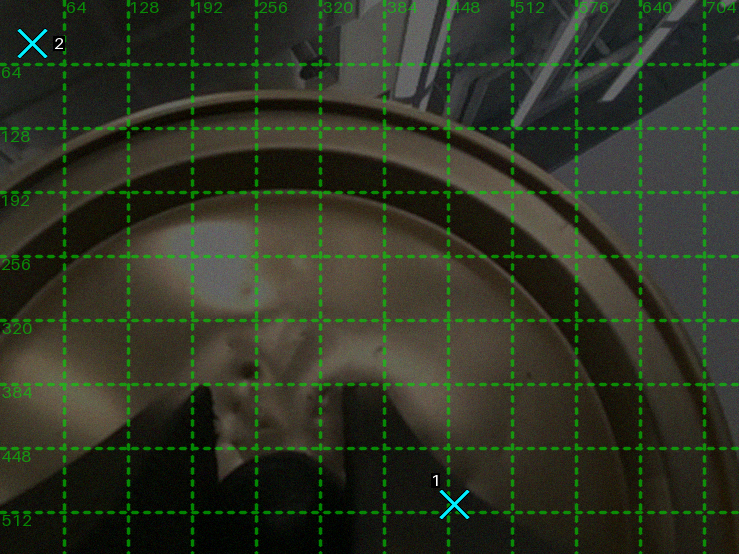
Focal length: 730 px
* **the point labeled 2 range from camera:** 1.94 meters
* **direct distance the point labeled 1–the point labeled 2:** 2.18 meters
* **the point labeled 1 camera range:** 0.08 meters
